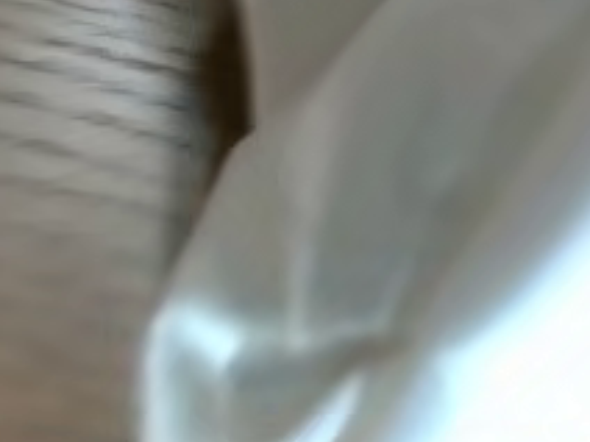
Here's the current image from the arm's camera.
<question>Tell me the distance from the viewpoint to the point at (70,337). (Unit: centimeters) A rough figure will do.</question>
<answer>13 cm</answer>
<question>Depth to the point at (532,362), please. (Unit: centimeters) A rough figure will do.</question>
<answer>13 cm</answer>
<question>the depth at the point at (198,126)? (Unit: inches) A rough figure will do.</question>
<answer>4 in</answer>
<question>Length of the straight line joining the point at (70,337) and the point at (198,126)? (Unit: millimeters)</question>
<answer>41 mm</answer>
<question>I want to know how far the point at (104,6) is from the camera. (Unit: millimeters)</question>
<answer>102 mm</answer>
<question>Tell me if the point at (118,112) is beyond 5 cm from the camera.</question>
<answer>yep</answer>
